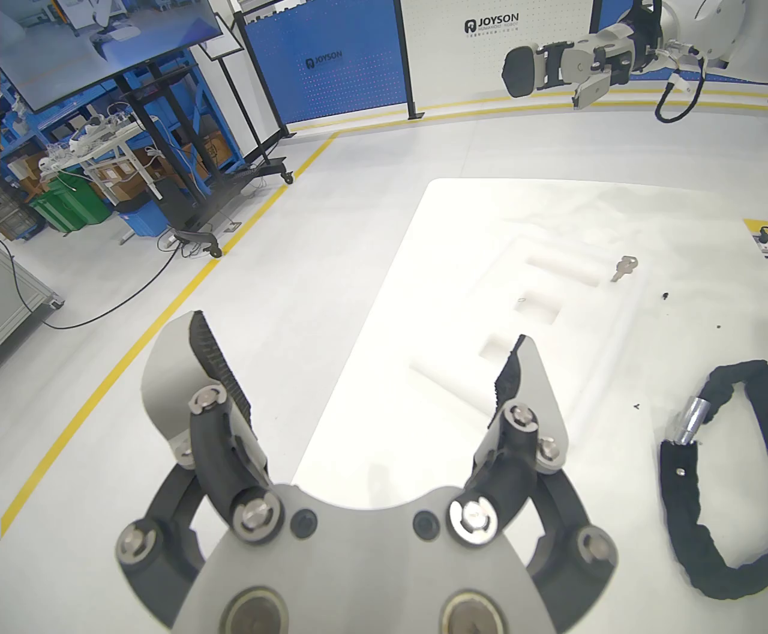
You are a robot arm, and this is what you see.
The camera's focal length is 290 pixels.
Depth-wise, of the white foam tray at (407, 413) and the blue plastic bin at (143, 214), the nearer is the white foam tray.
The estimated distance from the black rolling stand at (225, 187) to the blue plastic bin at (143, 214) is 70.9 cm.
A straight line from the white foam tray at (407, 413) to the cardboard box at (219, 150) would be 319.3 cm long.
